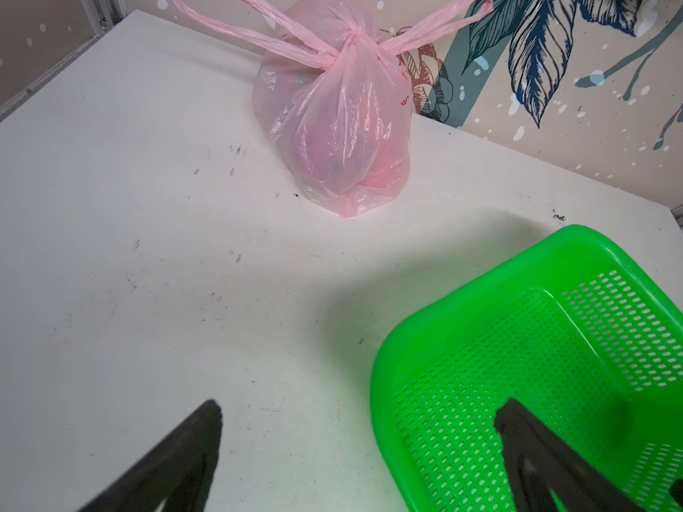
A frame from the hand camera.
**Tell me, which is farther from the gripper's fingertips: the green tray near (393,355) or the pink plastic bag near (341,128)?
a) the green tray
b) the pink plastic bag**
b) the pink plastic bag

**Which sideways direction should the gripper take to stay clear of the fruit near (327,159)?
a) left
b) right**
b) right

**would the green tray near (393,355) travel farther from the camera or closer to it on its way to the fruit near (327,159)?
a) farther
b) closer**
a) farther

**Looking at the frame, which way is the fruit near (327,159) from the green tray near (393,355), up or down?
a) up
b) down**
a) up

